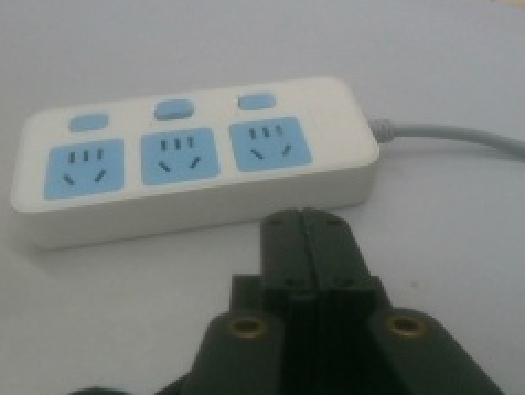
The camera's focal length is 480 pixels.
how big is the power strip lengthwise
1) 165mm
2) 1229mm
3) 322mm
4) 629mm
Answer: 1
